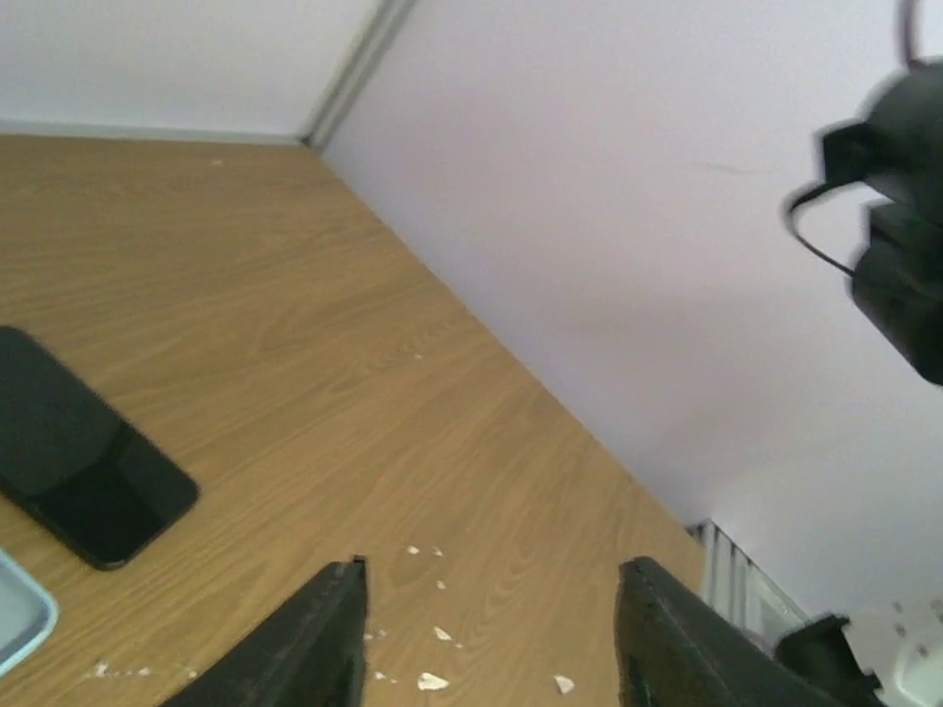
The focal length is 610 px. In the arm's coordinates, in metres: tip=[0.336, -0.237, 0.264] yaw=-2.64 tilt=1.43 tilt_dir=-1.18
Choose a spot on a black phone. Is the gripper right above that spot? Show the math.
Black phone: at (70, 458)
Going straight down, the gripper lands: below the picture
Gap right in the picture ≈ -0.093 m
Gap up in the picture ≈ 0.176 m
Picture right, in the arm's axes = (cos(yaw), sin(yaw)) = (cos(-2.64), sin(-2.64)) = (-0.877, -0.481)
Picture up, in the arm's axes = (-sin(yaw), cos(yaw)) = (0.481, -0.877)
Move = gap right * picture right + gap up * picture up = -0.093 * (-0.877, -0.481) + 0.176 * (0.481, -0.877) = (0.166, -0.110) m
Target = tip + move = (0.336, -0.237) + (0.166, -0.110) = (0.502, -0.347) m
Length of the move = sqrt(0.166^2 + (-0.110)^2) = 0.199 m
Lined up (within 0.02 m)? 0.199 >= 0.02, so no
